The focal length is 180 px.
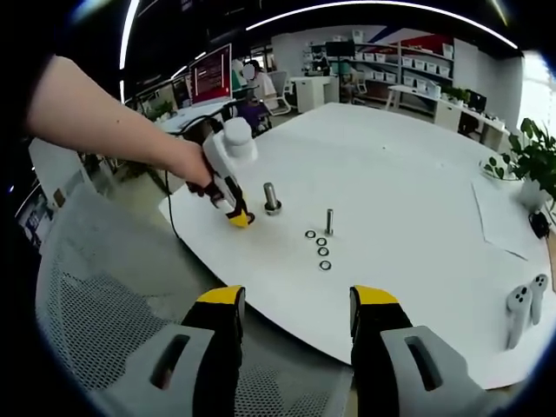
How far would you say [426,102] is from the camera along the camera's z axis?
9.740ft

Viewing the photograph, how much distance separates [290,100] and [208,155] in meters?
3.75

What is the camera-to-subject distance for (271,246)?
319 millimetres

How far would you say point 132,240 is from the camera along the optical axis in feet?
1.25

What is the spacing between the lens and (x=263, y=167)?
52.5 cm

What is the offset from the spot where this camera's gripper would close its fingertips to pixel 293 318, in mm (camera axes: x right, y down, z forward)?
(-6, 99, 95)

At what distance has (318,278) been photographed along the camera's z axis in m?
0.26

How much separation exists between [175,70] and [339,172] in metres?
5.82

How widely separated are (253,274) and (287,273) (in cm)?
5.6

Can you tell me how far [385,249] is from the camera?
278 mm

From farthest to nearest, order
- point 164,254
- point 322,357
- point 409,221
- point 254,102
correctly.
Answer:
point 254,102
point 164,254
point 409,221
point 322,357

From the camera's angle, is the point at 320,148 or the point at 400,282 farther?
the point at 320,148

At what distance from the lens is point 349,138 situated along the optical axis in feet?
1.98

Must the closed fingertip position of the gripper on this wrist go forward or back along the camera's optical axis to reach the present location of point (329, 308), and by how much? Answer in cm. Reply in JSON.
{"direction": "forward", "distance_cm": 9.8}

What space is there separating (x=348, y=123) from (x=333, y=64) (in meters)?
3.57

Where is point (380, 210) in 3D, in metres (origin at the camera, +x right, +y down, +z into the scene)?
(0.186, 0.006, 0.344)

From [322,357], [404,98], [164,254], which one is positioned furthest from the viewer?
[404,98]

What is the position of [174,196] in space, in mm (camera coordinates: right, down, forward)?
(-357, -34, 491)

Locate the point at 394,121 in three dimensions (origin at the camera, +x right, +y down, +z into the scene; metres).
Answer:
(0.537, -0.441, 0.747)

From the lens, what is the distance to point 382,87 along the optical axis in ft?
11.67

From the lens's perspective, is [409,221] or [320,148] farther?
[320,148]

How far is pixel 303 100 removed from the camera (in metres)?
3.08

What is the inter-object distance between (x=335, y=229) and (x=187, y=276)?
11.64 inches

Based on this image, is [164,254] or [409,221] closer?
[409,221]

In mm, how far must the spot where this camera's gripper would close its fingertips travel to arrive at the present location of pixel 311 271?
155

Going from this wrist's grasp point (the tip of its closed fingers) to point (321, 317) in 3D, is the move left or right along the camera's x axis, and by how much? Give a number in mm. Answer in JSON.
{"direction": "right", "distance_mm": 32}

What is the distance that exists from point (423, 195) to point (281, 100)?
2.39m
